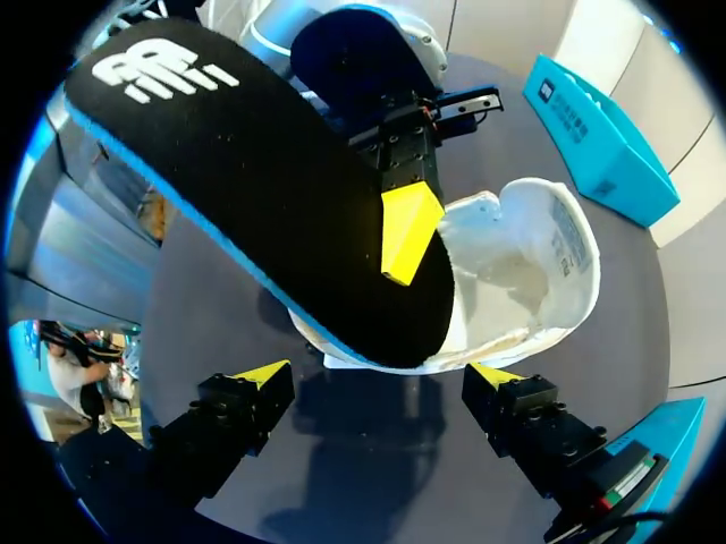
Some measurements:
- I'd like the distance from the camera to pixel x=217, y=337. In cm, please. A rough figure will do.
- ~20 cm.
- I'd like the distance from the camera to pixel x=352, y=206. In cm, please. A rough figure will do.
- ~8 cm.
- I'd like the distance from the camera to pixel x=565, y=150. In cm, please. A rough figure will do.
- ~30 cm.
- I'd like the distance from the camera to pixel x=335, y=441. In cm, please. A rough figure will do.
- ~18 cm.
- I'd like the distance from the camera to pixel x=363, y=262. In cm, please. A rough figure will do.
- ~8 cm.
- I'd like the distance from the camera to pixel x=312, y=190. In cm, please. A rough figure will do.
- ~7 cm.
